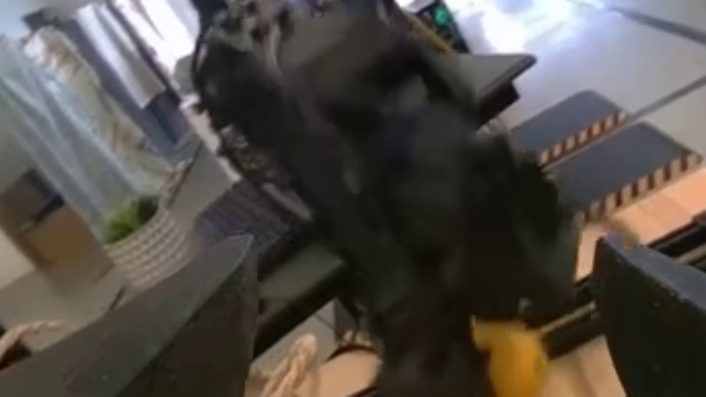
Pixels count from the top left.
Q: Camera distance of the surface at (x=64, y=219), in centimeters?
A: 508.6 centimeters
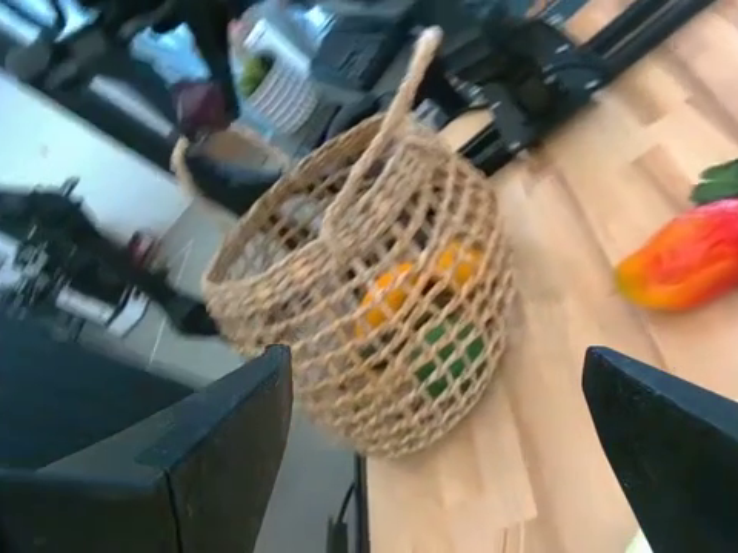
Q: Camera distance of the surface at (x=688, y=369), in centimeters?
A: 35.0 centimeters
